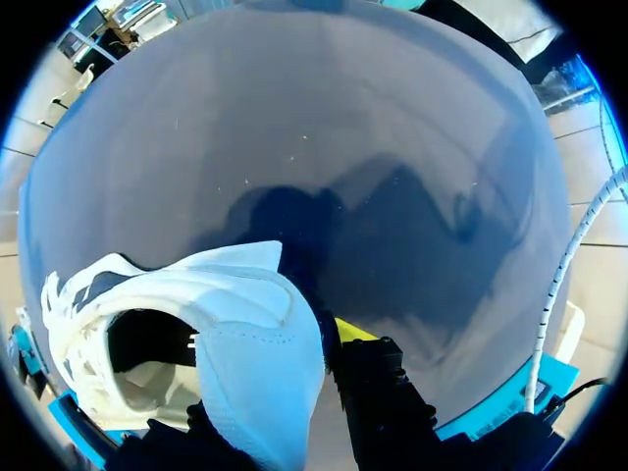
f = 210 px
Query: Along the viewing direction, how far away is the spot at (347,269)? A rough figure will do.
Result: Around 14 cm.
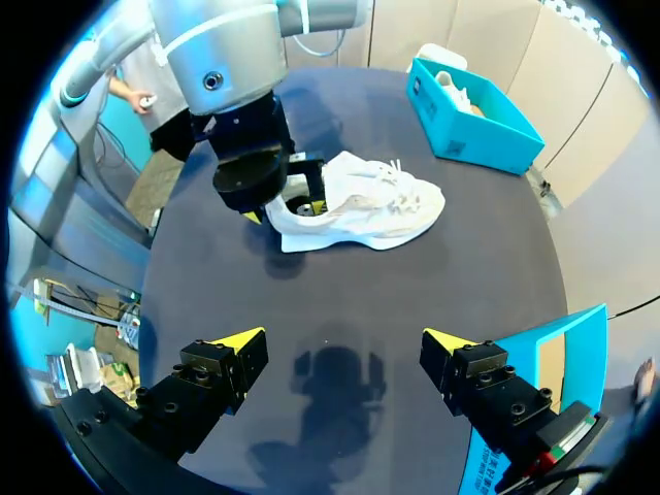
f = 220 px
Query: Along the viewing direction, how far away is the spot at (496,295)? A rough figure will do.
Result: Around 32 cm.
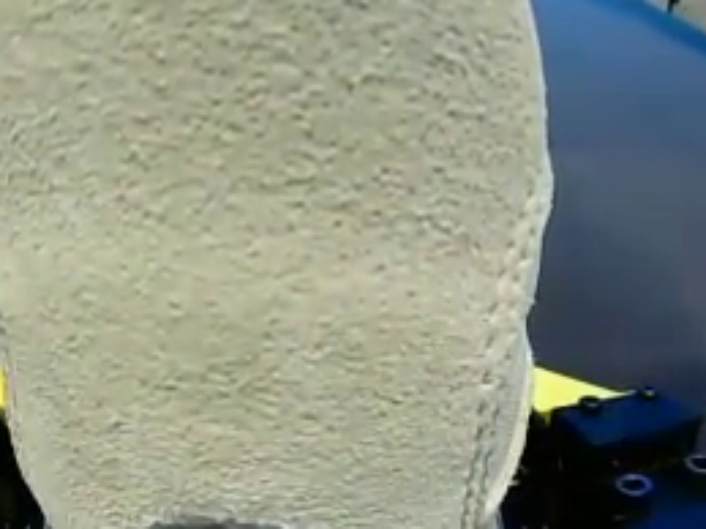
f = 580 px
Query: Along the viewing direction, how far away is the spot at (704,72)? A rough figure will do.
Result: Around 35 cm.
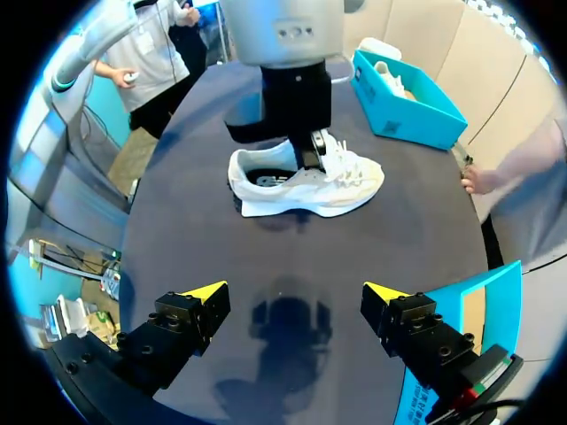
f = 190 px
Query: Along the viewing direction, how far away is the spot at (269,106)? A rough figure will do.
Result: Around 15 cm.
